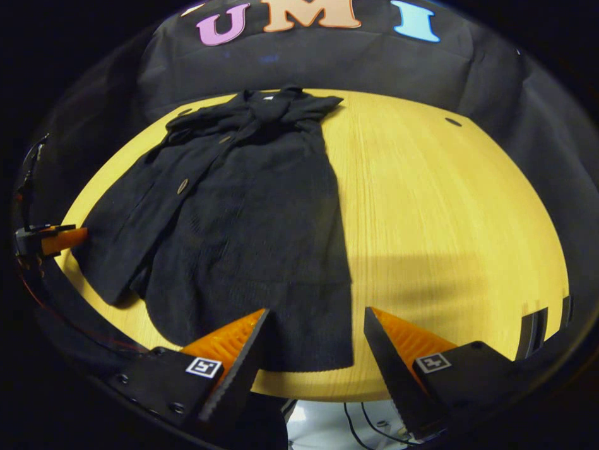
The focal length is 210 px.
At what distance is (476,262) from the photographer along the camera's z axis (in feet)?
0.51

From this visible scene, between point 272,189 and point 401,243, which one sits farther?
point 272,189

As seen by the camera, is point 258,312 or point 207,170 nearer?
point 258,312

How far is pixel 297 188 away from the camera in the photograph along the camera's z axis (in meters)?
0.22

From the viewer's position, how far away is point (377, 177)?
238mm

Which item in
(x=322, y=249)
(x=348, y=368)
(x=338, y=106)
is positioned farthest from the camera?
(x=338, y=106)

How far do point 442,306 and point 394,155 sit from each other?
0.24 meters

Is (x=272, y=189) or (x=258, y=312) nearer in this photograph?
(x=258, y=312)

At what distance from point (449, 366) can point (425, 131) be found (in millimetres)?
471

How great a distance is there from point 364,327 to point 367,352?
0.077 ft

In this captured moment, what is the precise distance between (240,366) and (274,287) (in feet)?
0.27

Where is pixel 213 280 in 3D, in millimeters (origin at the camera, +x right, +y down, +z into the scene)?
(-73, 51, 158)

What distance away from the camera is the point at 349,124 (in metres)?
0.35

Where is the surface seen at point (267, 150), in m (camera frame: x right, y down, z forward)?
(-0.044, -0.114, 0.262)

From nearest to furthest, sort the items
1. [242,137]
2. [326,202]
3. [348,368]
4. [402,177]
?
1. [348,368]
2. [326,202]
3. [402,177]
4. [242,137]

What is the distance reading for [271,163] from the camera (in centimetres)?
24.8

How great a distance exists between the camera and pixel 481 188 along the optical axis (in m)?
0.23

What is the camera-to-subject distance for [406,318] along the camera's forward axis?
13.1 centimetres

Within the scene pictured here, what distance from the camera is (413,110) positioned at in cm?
44.4

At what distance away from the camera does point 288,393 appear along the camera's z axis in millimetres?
100

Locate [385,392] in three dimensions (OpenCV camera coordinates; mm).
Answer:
(62, 138, 94)

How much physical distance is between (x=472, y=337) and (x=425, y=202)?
0.17m

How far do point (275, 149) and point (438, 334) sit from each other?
0.30 meters
